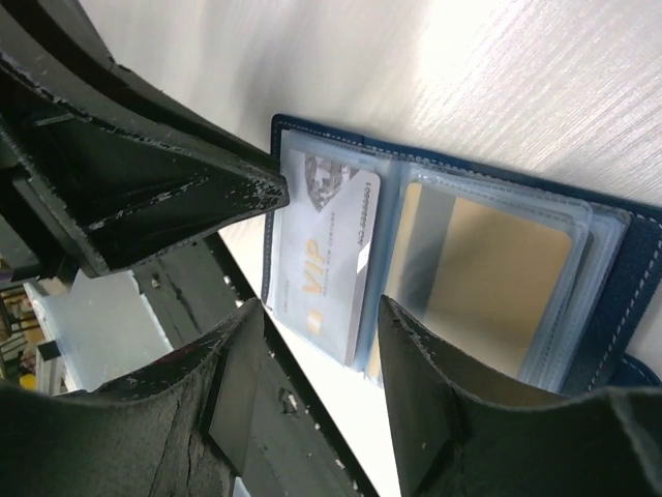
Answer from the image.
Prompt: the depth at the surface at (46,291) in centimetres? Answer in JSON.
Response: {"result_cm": 15.0}

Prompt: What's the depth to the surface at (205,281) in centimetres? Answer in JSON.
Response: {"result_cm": 27.1}

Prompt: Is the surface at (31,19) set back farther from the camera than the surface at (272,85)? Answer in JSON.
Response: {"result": false}

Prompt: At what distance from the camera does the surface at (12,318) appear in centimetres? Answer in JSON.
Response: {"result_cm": 247.9}

